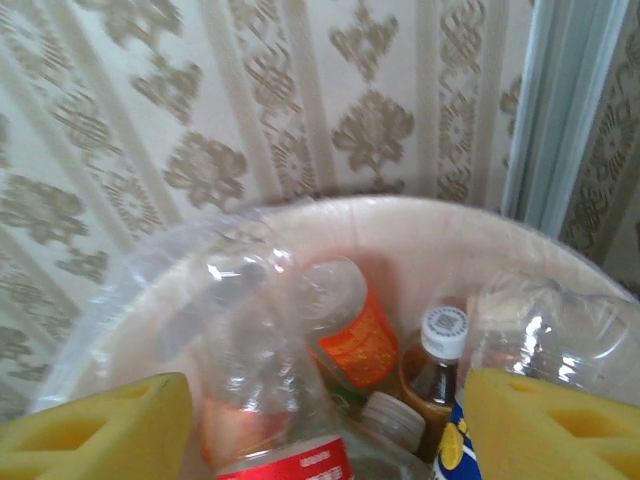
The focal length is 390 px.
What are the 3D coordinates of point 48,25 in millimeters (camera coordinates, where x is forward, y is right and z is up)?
(239, -170, 133)

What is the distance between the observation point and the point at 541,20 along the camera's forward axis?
0.275 metres

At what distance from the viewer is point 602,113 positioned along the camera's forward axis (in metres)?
0.282

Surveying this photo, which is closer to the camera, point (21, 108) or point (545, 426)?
point (545, 426)

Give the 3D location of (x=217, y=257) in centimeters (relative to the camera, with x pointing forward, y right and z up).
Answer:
(23.3, -6.3, -1.1)

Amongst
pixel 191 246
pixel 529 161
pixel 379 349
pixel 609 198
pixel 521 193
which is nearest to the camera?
pixel 191 246

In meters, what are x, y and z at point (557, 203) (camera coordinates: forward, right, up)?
(0.348, 0.211, 0.033)

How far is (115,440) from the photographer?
6.2 centimetres

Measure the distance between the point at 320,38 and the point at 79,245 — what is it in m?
0.272

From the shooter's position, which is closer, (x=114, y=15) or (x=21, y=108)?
(x=114, y=15)

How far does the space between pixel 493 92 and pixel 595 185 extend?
0.359 feet

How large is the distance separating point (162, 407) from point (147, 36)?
0.252 m

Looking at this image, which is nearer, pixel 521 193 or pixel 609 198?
pixel 609 198

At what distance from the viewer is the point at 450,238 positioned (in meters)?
0.260

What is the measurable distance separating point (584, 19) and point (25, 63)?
368mm

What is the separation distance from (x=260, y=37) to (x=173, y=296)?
0.586ft

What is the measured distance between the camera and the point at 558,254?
0.669 feet

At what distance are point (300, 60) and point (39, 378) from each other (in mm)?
468

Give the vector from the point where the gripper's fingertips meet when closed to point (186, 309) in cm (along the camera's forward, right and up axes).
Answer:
(12.9, -7.9, -0.4)

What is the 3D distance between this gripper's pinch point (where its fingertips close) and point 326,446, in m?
0.096

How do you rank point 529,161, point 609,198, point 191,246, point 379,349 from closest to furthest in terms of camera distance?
point 191,246, point 379,349, point 609,198, point 529,161

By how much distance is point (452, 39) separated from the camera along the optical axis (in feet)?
0.919

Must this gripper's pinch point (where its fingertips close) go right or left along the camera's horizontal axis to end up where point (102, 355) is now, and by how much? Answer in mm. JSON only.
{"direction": "left", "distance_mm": 109}

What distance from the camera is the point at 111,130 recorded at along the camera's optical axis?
286mm

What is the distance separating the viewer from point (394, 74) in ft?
0.953

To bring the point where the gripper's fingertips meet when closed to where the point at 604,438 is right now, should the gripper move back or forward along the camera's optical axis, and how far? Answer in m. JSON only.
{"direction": "back", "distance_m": 0.034}

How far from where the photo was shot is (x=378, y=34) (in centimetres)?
27.1
